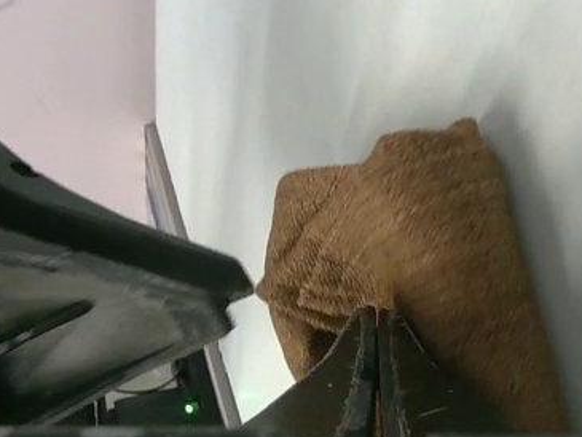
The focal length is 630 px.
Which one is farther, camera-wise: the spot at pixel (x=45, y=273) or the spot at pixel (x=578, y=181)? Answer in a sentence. As for the spot at pixel (x=45, y=273) and the spot at pixel (x=578, y=181), the farther away is the spot at pixel (x=45, y=273).
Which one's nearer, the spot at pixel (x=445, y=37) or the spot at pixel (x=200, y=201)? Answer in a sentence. Between the spot at pixel (x=445, y=37) and the spot at pixel (x=200, y=201), the lens is nearest to the spot at pixel (x=445, y=37).
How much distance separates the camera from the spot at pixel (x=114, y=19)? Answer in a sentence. From the lens, the spot at pixel (x=114, y=19) is about 55.9 cm away.
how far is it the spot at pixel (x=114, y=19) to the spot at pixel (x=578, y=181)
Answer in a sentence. In the real scene, the spot at pixel (x=114, y=19) and the spot at pixel (x=578, y=181) are separated by 51.7 cm, point to point.
